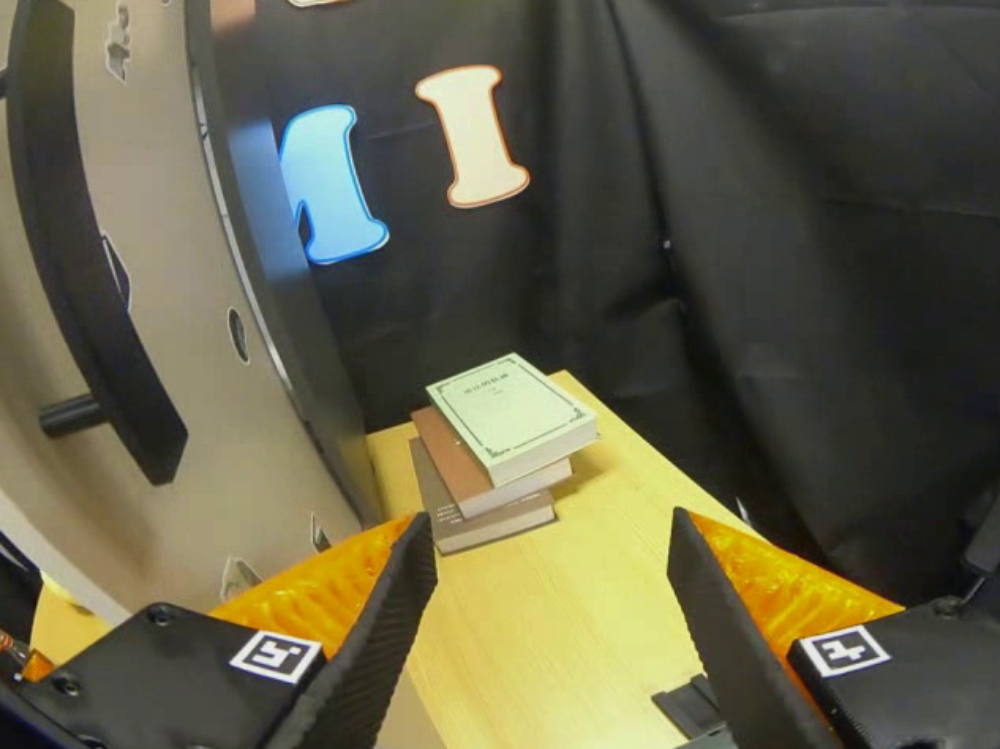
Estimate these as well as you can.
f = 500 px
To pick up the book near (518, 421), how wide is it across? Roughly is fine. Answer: The book near (518, 421): about 17 cm.
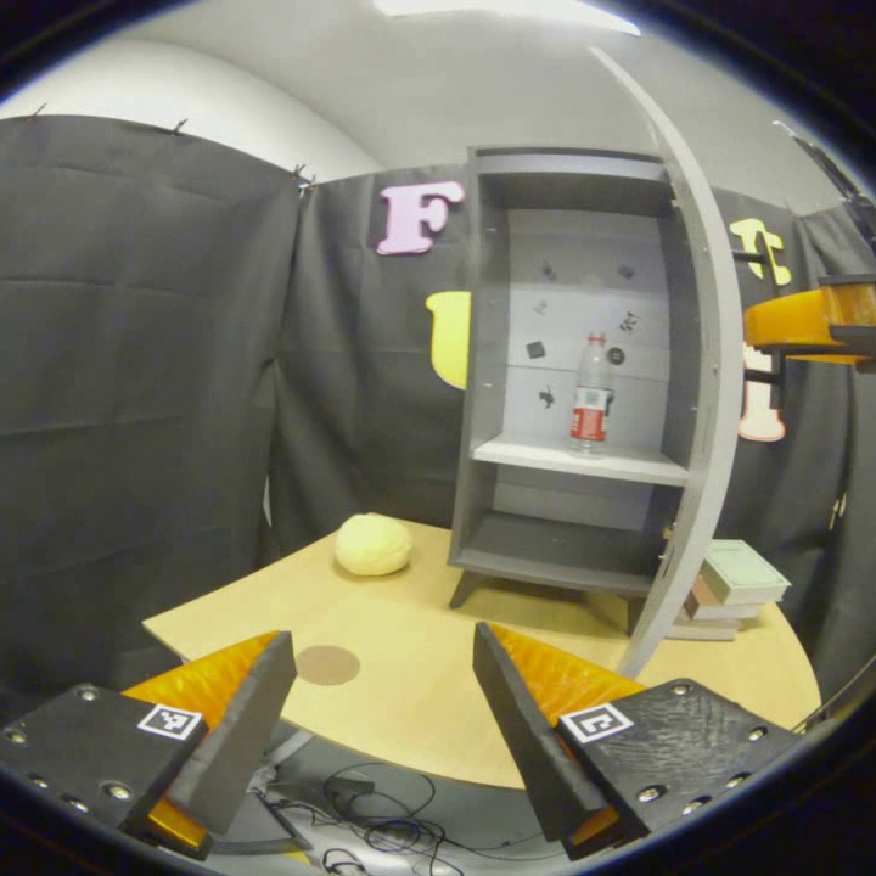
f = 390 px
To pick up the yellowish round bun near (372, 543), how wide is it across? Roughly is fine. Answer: The yellowish round bun near (372, 543): about 16 cm.
